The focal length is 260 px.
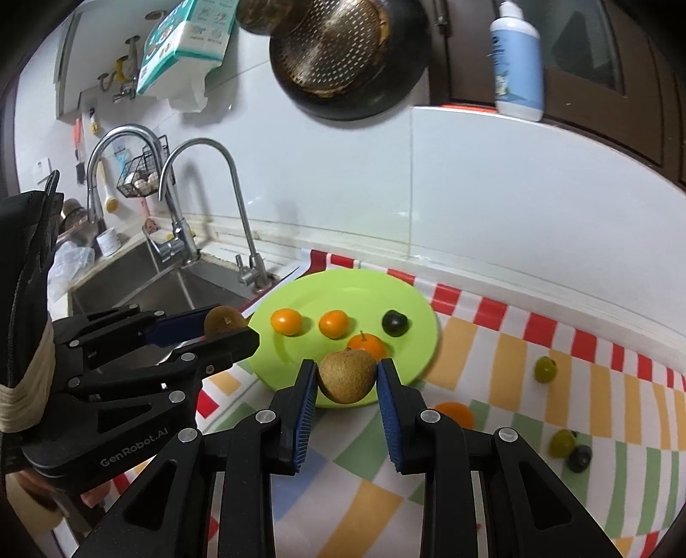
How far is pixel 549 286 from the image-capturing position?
264 mm

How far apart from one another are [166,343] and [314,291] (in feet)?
0.782

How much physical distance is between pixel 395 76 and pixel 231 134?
1.108 feet

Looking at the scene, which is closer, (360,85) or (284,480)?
(284,480)

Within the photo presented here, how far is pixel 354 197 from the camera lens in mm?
355

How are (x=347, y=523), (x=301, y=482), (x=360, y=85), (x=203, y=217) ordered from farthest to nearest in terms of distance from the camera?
(x=203, y=217) → (x=360, y=85) → (x=301, y=482) → (x=347, y=523)

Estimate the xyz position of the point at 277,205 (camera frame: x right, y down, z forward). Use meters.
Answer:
(-0.125, -0.160, 0.441)

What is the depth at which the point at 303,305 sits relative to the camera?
13.62 inches

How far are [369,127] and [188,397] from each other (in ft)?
1.081

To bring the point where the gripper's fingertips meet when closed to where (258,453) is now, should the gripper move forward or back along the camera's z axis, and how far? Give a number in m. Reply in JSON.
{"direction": "back", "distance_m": 0.071}

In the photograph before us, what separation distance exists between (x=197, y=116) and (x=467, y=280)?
614 mm

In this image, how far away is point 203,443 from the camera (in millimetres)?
61

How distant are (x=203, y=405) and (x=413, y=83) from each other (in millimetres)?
412

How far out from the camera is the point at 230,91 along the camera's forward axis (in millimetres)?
336

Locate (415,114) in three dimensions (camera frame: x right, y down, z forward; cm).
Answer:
(7.8, -20.6, 24.4)

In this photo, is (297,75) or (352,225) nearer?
(297,75)

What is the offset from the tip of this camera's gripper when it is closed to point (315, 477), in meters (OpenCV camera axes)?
(-0.027, 0.110, 0.046)

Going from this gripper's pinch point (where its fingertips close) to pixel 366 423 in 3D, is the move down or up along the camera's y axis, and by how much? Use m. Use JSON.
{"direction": "down", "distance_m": 0.077}

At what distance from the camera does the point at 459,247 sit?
12.38 inches

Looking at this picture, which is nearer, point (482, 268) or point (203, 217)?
point (482, 268)

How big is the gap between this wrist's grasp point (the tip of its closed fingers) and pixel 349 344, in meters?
0.123

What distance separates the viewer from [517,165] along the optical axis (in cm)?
21.7

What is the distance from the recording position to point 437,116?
0.764 feet

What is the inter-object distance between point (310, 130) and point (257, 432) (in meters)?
0.376

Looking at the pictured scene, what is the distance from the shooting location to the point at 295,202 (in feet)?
1.366

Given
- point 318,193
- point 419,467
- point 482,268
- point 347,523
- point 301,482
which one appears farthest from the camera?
point 318,193

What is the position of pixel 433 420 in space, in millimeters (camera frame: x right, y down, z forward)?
(27, 38, 72)
